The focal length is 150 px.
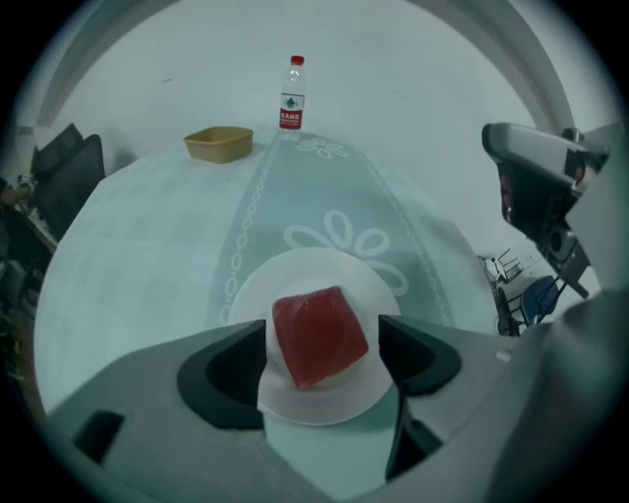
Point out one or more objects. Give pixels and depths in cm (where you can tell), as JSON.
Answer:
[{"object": "water bottle", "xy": [292, 94]}, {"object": "tan bowl", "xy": [218, 143], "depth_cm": 21.7}, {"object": "small white plate", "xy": [330, 270], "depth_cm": 14.7}]

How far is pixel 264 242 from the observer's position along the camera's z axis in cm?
16.2

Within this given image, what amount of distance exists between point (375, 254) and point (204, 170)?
13.26 inches

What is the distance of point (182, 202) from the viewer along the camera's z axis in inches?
6.83

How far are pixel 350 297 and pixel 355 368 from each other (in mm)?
64

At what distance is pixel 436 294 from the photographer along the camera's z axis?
0.162 m

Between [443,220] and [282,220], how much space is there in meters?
0.354

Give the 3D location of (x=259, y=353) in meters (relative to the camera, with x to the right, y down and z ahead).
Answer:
(-0.030, 0.054, 0.067)

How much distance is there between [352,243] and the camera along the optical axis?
7.24 inches

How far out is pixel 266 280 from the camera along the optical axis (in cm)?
12.8

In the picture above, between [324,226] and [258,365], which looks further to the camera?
[324,226]

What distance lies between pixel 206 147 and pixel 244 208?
0.197 m

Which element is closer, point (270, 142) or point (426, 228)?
point (426, 228)

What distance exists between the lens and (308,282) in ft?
0.453

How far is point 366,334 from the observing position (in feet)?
0.404

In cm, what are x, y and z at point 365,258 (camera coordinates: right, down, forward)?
(5.9, 1.0, 17.3)

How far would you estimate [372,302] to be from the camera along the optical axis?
136mm

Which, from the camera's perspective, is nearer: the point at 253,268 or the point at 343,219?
the point at 253,268
